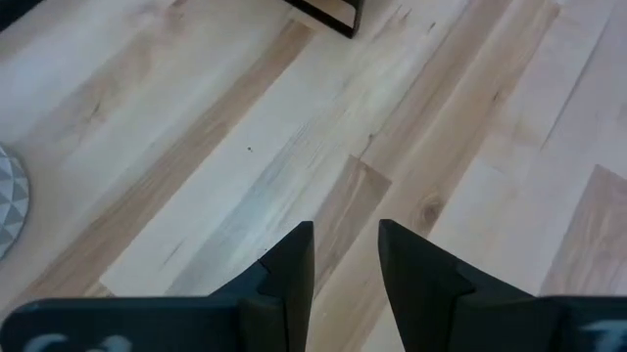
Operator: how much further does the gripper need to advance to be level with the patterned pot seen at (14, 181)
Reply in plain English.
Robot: The forward distance from the fingertips along the approach axis to the patterned pot is 0.111 metres.
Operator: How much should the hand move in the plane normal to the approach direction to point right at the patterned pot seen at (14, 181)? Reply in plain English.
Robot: To center the patterned pot seen at (14, 181) on the tool axis, the gripper moves 0.225 metres to the left and 0.022 metres down.
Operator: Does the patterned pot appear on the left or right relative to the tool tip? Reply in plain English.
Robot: Relative to the end effector, the patterned pot falls on the left.
